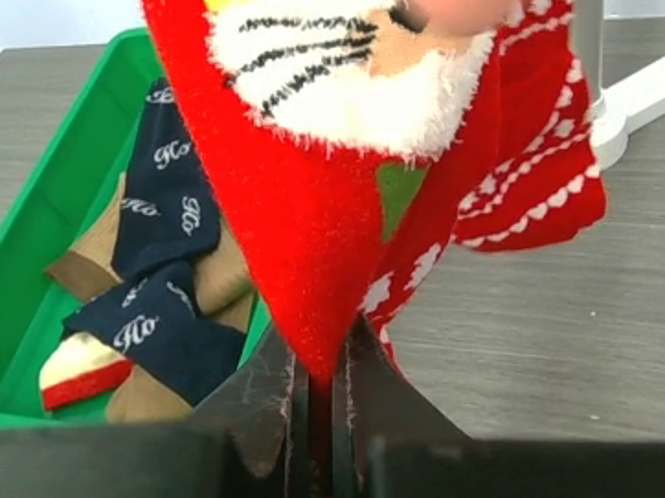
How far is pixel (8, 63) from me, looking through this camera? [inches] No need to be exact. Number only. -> 32
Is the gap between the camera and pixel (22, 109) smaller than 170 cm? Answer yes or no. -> yes
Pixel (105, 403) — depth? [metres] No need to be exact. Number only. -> 0.48
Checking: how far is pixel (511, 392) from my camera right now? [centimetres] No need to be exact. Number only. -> 41
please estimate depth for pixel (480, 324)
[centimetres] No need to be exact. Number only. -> 44
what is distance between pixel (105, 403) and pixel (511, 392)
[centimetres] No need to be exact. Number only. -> 26
